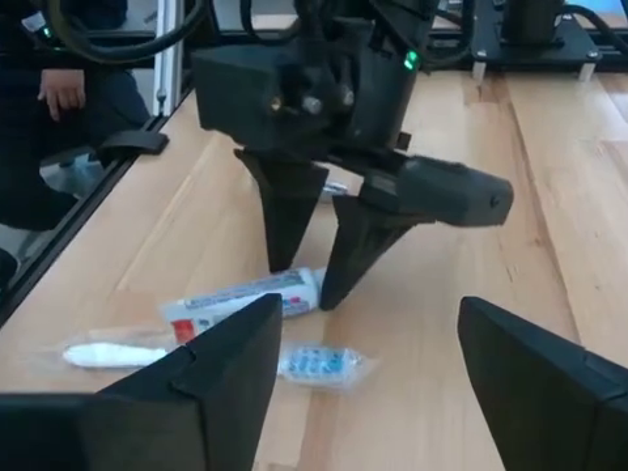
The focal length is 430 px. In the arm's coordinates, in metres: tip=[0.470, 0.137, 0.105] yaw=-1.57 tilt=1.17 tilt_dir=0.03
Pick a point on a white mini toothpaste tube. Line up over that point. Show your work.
White mini toothpaste tube: pixel (195, 313)
Going straight down, the gripper lands at: (379, 468)
Gap right in the picture: about -0.096 m
Gap up in the picture: about 0.076 m
Picture right, in the arm's axes = (cos(yaw), sin(yaw)) = (cos(-1.57), sin(-1.57)) = (0.001, -1.000)
Picture up, in the arm's axes = (-sin(yaw), cos(yaw)) = (1.000, 0.001)
Move = gap right * picture right + gap up * picture up = -0.096 * (0.001, -1.000) + 0.076 * (1.000, 0.001) = (0.076, 0.096) m
New position = tip + move = (0.470, 0.137) + (0.076, 0.096) = (0.546, 0.233) m
Length of the move = sqrt(0.076^2 + 0.096^2) = 0.122 m
Lined up before the move (within 0.02 m)? 0.122 >= 0.02, so no
